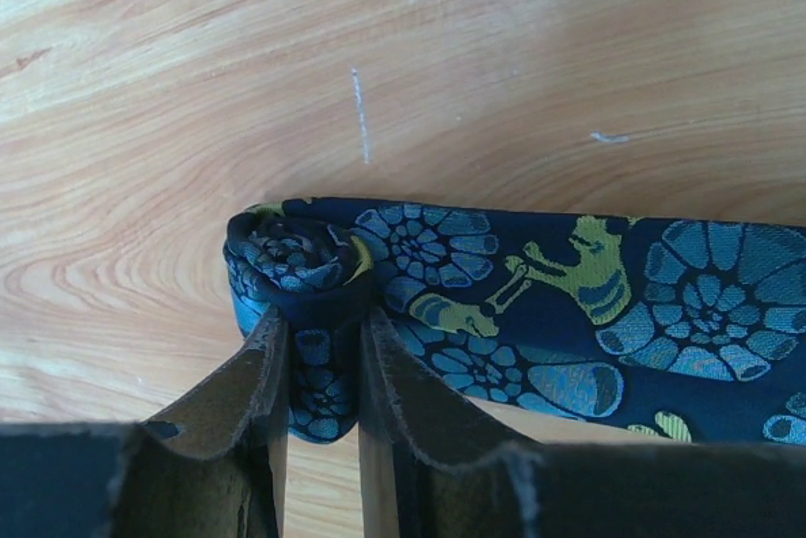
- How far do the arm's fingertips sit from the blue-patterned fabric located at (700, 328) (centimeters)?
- Roughly 8.1 cm
